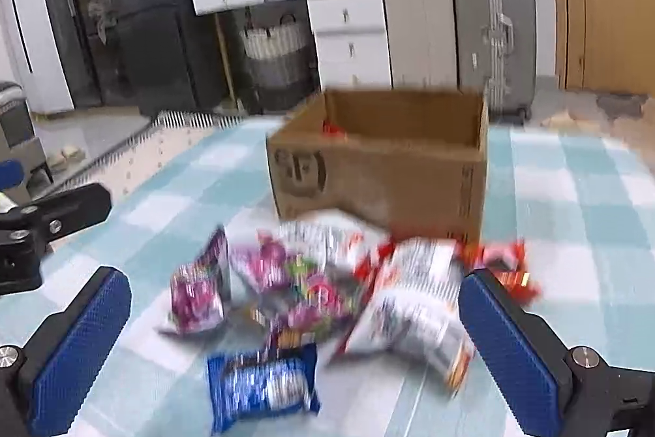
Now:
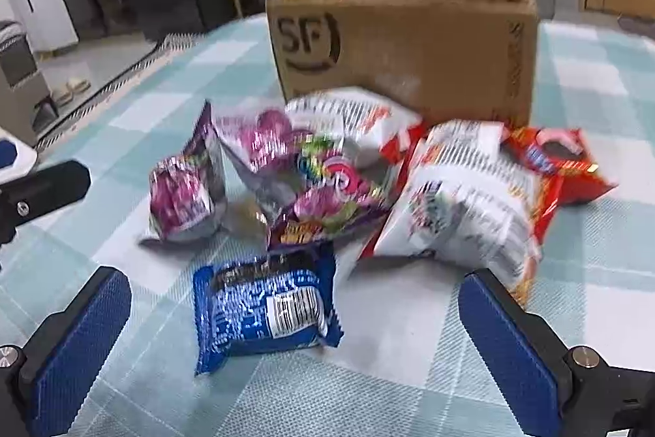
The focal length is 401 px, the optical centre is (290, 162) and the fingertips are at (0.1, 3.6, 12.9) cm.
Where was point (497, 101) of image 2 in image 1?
[453, 220]
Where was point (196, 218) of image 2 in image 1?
[210, 318]
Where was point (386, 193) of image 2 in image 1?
[356, 304]
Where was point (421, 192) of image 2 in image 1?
[380, 308]
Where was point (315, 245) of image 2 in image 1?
[302, 345]
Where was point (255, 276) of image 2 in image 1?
[257, 364]
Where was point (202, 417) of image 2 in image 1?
out of view
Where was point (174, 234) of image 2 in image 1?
[191, 328]
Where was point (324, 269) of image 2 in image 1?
[309, 359]
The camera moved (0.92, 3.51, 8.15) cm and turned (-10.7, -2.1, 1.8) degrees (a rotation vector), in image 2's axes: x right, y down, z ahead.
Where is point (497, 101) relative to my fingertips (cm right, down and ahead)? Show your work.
In image 1: (453, 220)
Lens distortion: too large to triangulate
Depth by eye ≈ 27.5 cm
Right of the camera ≈ 15.8 cm
Down from the camera ≈ -4.7 cm
Offset = (right, down, depth) - fingertips = (15.8, -4.7, 27.5) - (0.1, 3.6, 12.9) = (15.7, -8.3, 14.6) cm
Between the fingers? no
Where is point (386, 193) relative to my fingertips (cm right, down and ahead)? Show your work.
In image 1: (356, 304)
Lens distortion: too large to triangulate
Depth by eye ≈ 24.6 cm
Right of the camera = (x - centre x) * depth / focal length = (386 - 290) * 24.6 / 401 = 5.9 cm
Down from the camera = (y - centre y) * depth / focal length = (193 - 162) * 24.6 / 401 = 1.9 cm
Offset = (right, down, depth) - fingertips = (5.9, 1.9, 24.6) - (0.1, 3.6, 12.9) = (5.8, -1.7, 11.7) cm
Between the fingers? no
